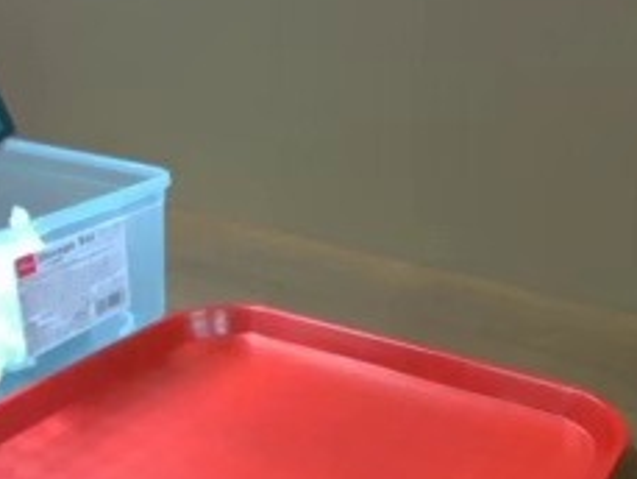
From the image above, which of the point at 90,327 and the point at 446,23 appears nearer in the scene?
the point at 90,327

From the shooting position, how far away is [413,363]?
1.767 feet

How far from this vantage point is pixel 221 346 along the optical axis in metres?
0.585

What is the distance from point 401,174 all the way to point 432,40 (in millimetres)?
105

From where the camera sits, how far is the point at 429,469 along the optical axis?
17.62 inches

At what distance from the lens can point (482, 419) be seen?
0.488m

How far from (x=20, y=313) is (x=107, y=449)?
0.090 m

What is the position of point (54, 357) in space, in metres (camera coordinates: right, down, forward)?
(-0.144, 0.068, 0.542)

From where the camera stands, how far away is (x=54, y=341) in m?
0.539

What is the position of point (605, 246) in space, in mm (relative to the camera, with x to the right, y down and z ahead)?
(205, 4, 625)

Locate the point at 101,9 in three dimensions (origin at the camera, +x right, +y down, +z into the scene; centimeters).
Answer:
(-17.6, -19.2, 83.6)

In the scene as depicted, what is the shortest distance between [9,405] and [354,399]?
177 millimetres

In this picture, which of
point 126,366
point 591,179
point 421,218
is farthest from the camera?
point 421,218

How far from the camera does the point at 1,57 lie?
92.8 cm

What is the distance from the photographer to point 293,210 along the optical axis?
0.781m

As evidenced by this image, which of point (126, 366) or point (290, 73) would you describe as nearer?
point (126, 366)

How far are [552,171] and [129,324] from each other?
0.301m

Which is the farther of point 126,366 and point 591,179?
point 591,179

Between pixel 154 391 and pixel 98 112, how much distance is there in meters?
0.409

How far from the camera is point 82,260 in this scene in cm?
54.4

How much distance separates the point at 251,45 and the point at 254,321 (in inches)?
10.20

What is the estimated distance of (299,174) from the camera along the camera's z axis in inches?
30.18

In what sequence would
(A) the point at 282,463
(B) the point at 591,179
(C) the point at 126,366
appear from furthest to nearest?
(B) the point at 591,179 → (C) the point at 126,366 → (A) the point at 282,463
